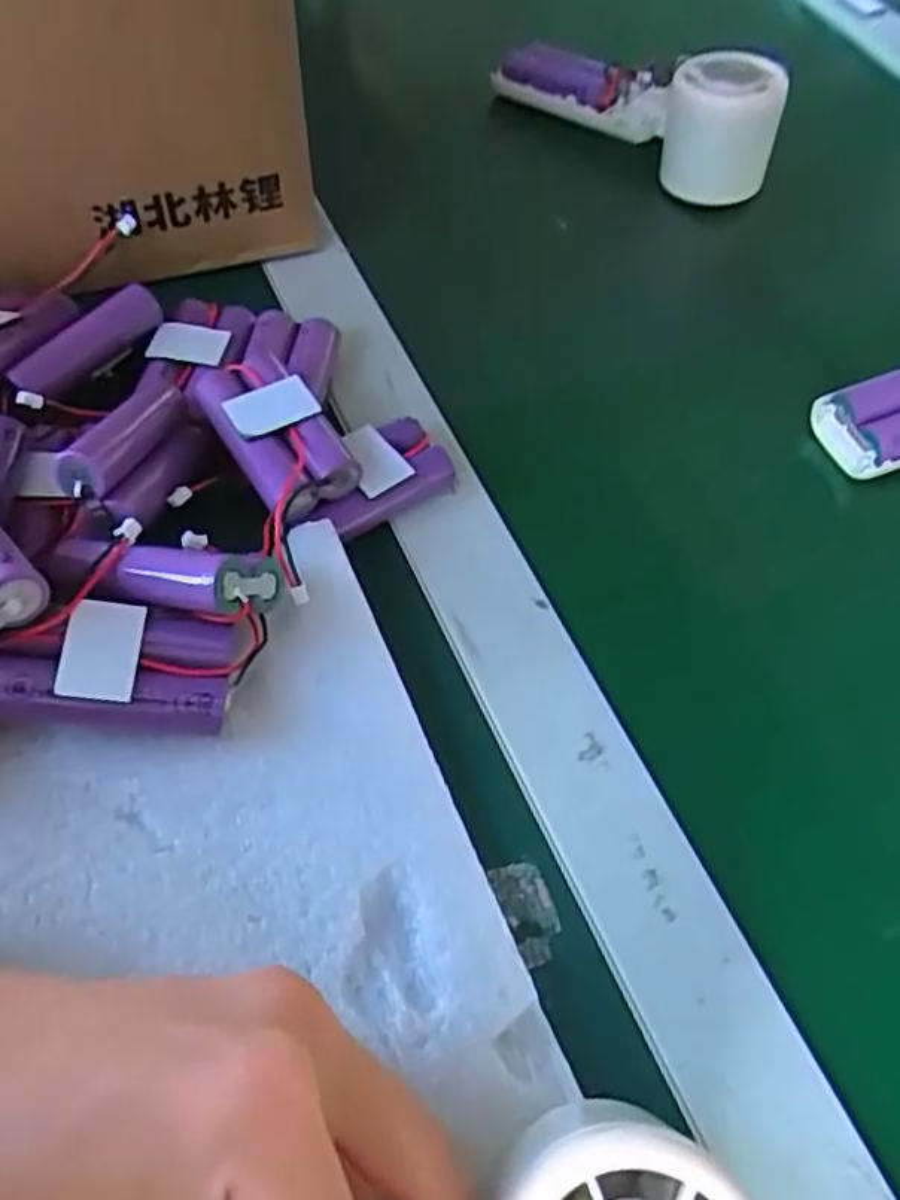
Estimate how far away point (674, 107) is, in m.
0.453
